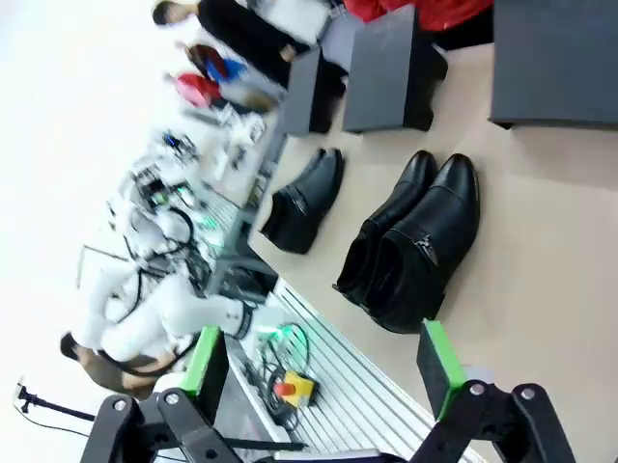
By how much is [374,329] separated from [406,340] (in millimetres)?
77

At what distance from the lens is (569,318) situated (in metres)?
0.297

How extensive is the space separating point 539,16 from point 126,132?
4227 mm

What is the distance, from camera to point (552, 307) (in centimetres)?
31.9

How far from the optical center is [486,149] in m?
0.468

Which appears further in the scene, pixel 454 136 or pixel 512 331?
pixel 454 136

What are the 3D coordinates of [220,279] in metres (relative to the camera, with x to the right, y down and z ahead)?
(-0.563, 0.259, 2.149)

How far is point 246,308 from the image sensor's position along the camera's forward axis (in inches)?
42.04

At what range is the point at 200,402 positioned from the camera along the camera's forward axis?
0.345ft

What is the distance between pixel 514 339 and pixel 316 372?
0.632 m

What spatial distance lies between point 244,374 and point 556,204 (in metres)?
1.116

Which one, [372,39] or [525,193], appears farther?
[372,39]

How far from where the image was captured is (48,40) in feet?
9.151

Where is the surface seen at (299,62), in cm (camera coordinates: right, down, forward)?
(-3.2, -55.2, 100.2)

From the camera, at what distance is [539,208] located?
1.208ft

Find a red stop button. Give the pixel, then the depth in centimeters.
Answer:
(286,390), 82.9 centimeters

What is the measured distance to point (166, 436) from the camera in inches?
3.72

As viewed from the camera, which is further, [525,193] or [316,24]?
[316,24]
